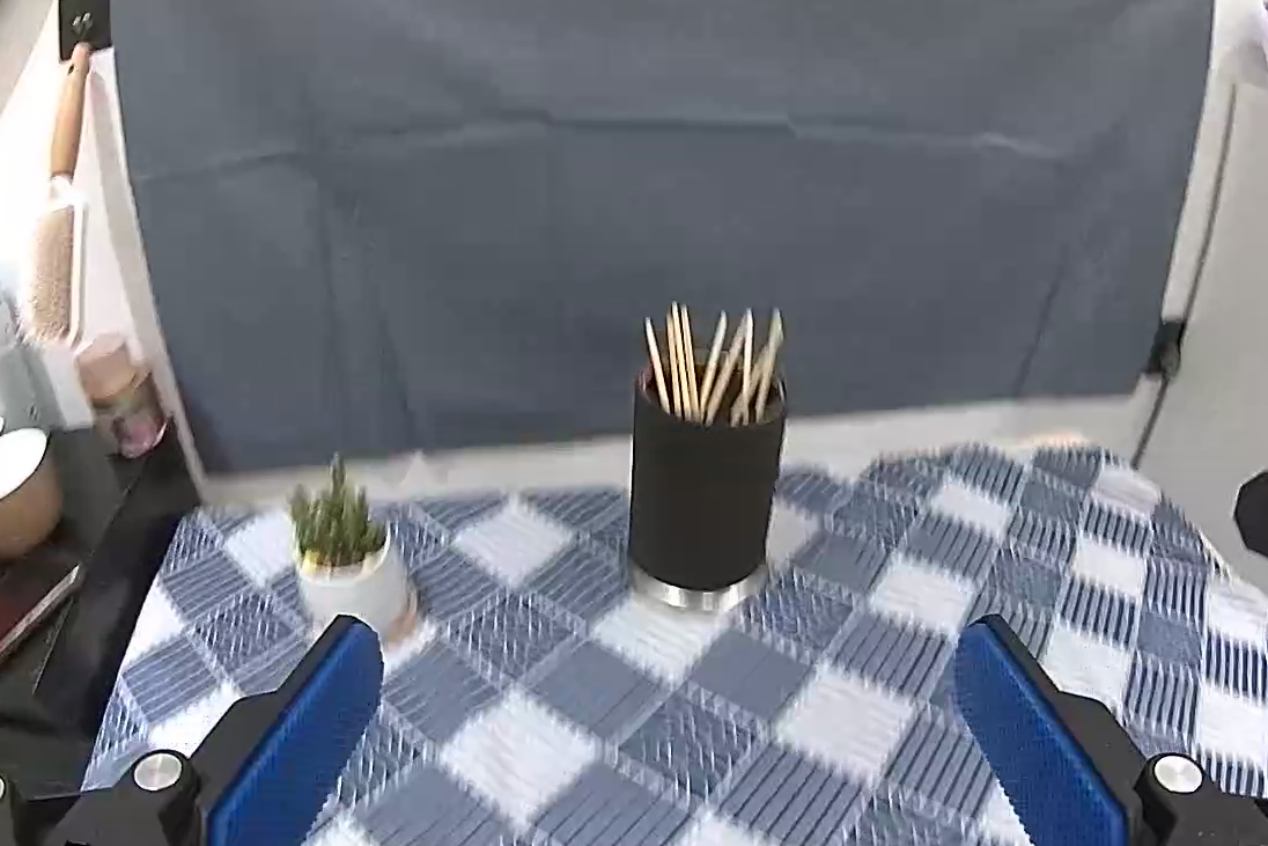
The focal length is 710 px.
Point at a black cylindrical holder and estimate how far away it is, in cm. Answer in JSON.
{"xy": [705, 498], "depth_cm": 47.4}
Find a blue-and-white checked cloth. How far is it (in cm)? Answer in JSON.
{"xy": [783, 781], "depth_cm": 39.3}
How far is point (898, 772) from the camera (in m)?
0.40
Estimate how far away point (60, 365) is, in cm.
52.1
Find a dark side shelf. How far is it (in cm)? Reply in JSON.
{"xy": [85, 502], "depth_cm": 46.1}
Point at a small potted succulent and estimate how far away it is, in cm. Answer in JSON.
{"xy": [346, 556], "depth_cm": 44.3}
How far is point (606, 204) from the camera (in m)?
0.58
